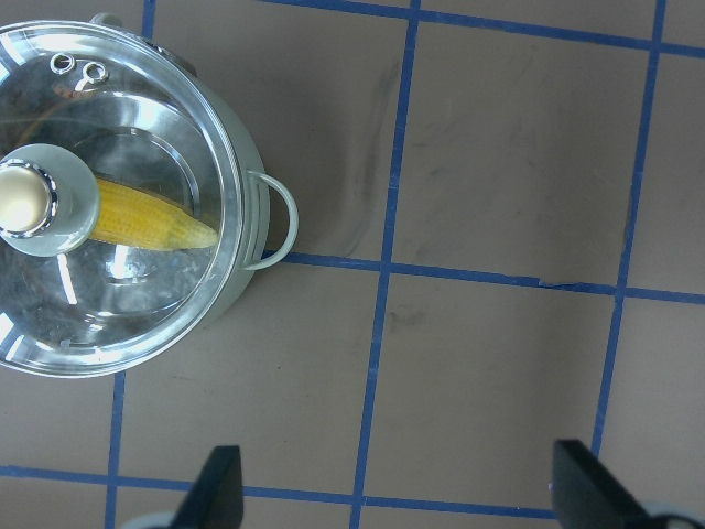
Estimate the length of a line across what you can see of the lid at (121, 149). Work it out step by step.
Real span ≈ 23.0 cm
Edge pixels: (121, 30), (121, 369)
Span in the image = 369 - 30 = 339 px
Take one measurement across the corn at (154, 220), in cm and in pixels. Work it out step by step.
Real span ≈ 4.2 cm
Edge pixels: (149, 250), (159, 198)
Span in the image = √((159 - 149)² + (250 - 198)²) = 53 px
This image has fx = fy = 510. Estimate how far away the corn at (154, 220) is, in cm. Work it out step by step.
Distance from the camera = focal length × real span / span in the image = 510 × 4.2 / 53 = 40.4 cm
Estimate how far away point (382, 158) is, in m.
0.482
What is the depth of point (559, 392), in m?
0.508
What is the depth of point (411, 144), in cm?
48.2
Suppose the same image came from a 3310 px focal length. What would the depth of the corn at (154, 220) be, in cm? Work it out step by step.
Distance from the camera = focal length × real span / span in the image = 3310 × 4.2 / 53 = 262.3 cm
